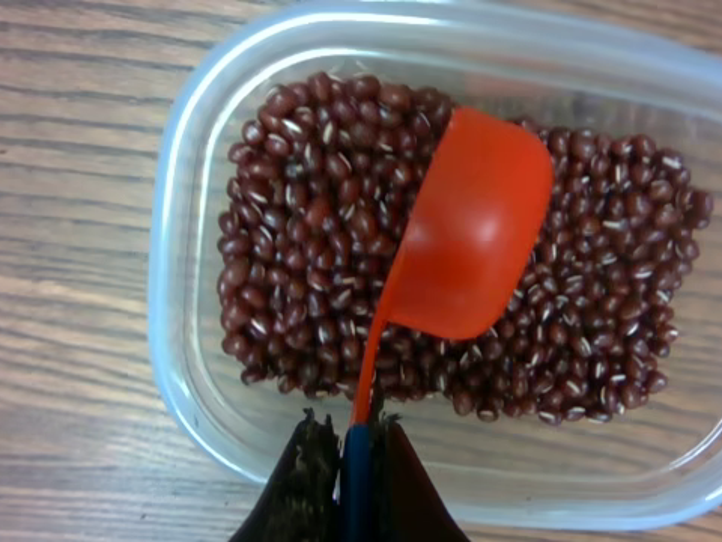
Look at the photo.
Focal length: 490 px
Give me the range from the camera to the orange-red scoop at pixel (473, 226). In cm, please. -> 12.5 cm
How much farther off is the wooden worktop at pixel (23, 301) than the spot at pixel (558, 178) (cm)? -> 3.7 cm
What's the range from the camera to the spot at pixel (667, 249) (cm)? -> 14.4 cm
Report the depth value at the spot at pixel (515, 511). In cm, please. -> 20.1 cm
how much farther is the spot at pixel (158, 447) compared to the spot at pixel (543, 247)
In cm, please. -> 4.8 cm
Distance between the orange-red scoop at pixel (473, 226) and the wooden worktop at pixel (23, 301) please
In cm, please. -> 16.8 cm
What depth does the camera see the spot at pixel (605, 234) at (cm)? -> 14.9 cm
